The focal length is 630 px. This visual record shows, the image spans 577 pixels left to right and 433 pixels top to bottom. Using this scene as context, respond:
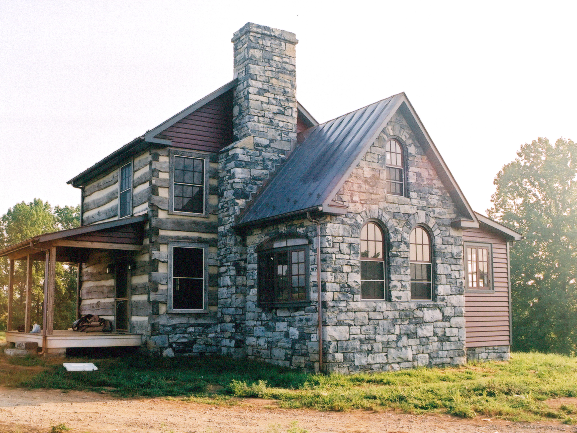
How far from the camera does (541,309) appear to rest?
35.0 m

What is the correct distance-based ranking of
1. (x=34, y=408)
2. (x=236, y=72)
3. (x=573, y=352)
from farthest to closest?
(x=573, y=352), (x=236, y=72), (x=34, y=408)

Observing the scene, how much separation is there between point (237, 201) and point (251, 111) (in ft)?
8.52

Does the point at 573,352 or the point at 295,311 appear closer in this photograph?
the point at 295,311

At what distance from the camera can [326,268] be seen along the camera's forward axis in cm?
1386

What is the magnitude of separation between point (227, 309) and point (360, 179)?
5126 mm

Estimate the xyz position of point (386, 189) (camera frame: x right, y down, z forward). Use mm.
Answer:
(2400, -665, 15516)

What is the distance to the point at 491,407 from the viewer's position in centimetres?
992

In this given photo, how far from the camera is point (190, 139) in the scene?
689 inches

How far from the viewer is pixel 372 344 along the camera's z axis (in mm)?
14342

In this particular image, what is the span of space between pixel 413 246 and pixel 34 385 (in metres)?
9.18

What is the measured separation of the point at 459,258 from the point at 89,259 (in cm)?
1174

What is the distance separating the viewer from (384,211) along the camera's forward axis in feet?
49.8

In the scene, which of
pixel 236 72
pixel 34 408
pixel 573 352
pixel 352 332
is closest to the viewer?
pixel 34 408

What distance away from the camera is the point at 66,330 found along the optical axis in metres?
19.0

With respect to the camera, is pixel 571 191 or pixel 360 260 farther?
pixel 571 191

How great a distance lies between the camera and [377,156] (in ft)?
50.2

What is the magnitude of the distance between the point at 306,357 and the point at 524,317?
25883 mm

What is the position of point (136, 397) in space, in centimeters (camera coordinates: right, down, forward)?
(-263, 314, 1101)

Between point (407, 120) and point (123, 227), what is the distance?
7.90m

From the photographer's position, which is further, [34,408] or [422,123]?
[422,123]

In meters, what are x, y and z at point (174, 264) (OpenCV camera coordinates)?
(-3.04, 1.28, 16.94)

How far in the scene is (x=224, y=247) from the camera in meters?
17.1
